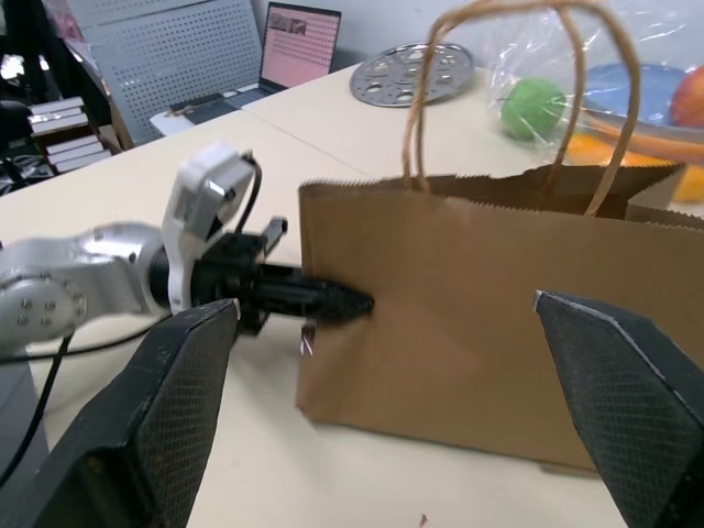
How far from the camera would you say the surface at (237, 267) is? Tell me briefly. In camera coordinates, the surface at (237, 267) has a depth of 0.251 metres.
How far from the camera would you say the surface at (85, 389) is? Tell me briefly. In camera coordinates, the surface at (85, 389) has a depth of 0.320 metres.
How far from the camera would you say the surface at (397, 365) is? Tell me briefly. In camera coordinates, the surface at (397, 365) has a depth of 0.258 metres.
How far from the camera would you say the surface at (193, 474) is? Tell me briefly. In camera coordinates, the surface at (193, 474) has a depth of 0.074 metres.
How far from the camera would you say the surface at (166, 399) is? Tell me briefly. In camera coordinates, the surface at (166, 399) has a depth of 0.065 metres.
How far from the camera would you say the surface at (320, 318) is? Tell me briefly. In camera coordinates, the surface at (320, 318) has a depth of 0.258 metres.
